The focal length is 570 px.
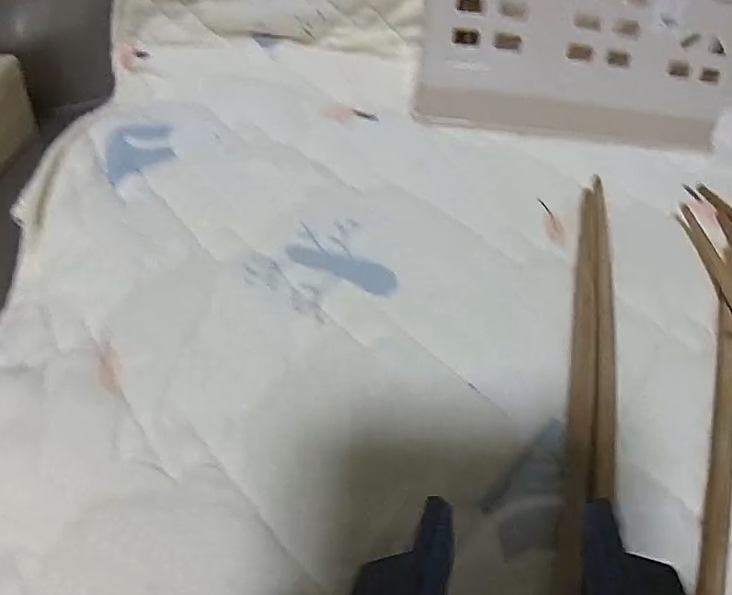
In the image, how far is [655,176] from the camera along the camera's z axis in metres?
0.278

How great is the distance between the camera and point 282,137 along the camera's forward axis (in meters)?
0.299

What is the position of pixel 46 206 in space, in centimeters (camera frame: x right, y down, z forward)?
(-16.1, -4.8, 24.6)

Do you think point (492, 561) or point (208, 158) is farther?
point (208, 158)

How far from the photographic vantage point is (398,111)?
0.321m

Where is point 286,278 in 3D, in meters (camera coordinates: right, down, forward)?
(-0.030, -0.008, 0.215)

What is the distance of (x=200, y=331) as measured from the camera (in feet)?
0.643

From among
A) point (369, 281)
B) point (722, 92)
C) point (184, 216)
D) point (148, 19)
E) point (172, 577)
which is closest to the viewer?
point (172, 577)

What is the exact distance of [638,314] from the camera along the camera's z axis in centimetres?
19.7

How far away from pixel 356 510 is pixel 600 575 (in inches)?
2.99

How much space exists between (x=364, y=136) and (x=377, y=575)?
0.248 m

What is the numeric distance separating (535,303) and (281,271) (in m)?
0.097

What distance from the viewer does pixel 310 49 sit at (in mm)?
362

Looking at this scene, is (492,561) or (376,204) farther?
(376,204)

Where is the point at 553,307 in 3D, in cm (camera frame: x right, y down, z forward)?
(6.8, 0.3, 20.0)

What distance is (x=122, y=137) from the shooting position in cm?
28.5

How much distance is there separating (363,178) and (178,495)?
169 millimetres

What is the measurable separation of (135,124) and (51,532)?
0.744 feet

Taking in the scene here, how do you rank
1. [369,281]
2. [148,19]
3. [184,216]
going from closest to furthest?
1. [369,281]
2. [184,216]
3. [148,19]

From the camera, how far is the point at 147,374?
182 mm

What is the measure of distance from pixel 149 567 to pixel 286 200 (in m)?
0.167

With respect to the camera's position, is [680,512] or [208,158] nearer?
[680,512]

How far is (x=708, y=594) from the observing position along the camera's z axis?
11.5cm
